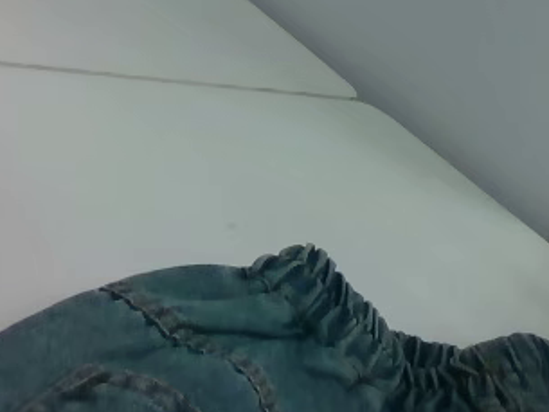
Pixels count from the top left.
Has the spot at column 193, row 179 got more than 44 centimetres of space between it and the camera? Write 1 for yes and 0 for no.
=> 1
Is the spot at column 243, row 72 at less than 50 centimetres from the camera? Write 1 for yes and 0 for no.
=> 0
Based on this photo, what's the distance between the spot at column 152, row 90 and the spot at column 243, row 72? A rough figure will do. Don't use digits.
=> fifteen centimetres
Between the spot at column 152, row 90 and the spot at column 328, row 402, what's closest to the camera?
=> the spot at column 328, row 402
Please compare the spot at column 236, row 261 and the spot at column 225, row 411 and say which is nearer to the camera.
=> the spot at column 225, row 411
